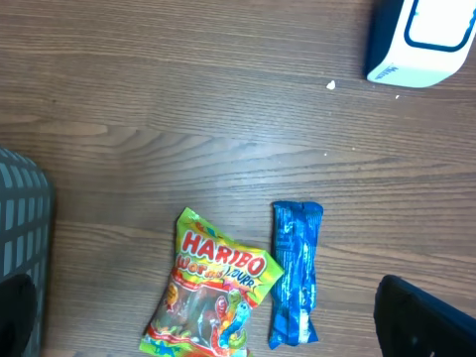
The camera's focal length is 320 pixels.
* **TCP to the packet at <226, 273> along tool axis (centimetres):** 22
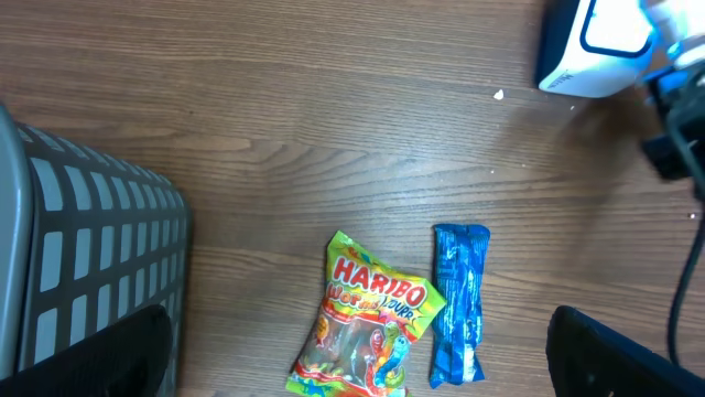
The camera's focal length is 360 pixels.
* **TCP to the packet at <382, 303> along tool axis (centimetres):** 22
